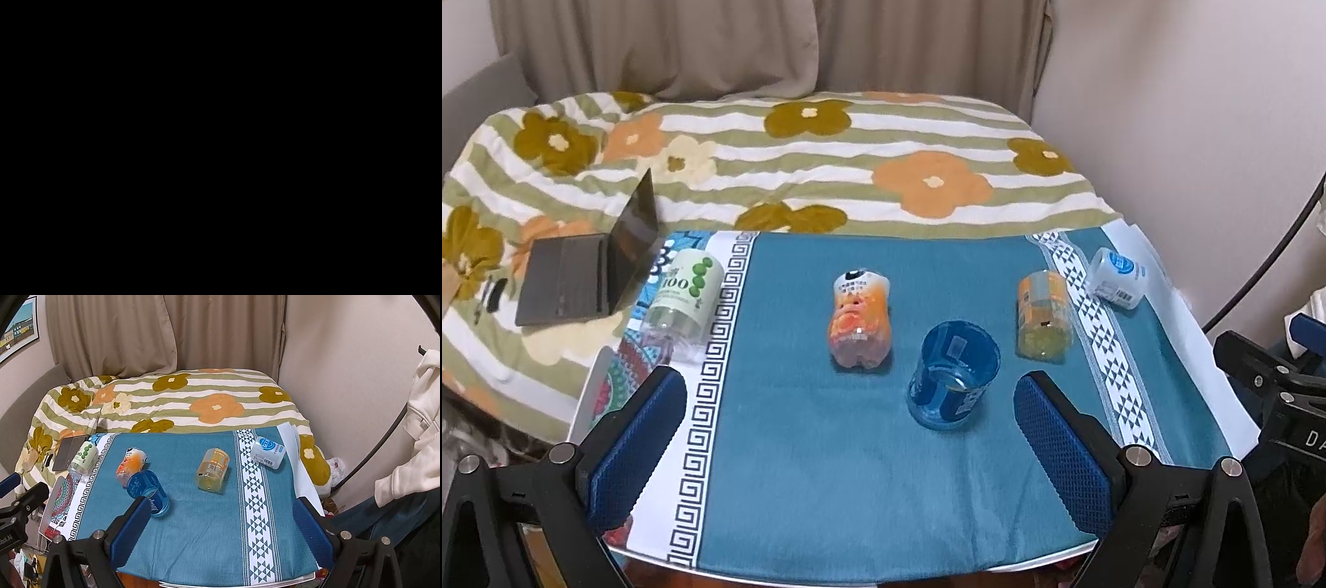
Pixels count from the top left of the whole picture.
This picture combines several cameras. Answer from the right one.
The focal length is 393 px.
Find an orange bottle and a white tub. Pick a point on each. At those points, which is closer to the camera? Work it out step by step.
Orange bottle: at (860, 318), depth ≈ 34.5 cm
White tub: at (1117, 278), depth ≈ 40.0 cm
Compare the depths: 34.5 < 40.0
Closer to the camera: orange bottle
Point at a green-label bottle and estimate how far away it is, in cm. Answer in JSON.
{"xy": [681, 296], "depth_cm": 35.3}
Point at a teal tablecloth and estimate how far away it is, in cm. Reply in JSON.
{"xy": [855, 480], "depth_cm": 29.1}
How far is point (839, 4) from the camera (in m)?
1.201
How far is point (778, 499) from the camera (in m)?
0.275
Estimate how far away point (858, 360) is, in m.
0.354
